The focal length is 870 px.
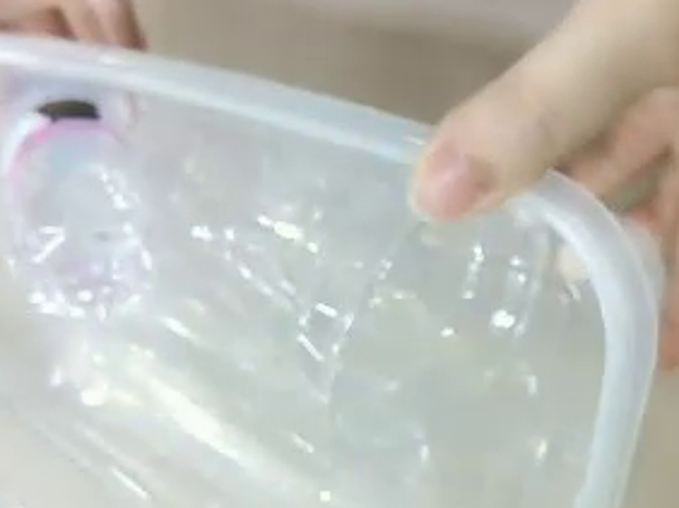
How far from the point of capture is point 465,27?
1.275 ft

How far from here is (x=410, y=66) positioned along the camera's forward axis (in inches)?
16.06

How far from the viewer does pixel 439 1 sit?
15.52 inches

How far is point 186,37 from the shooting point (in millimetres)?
490

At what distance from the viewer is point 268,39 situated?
455 mm
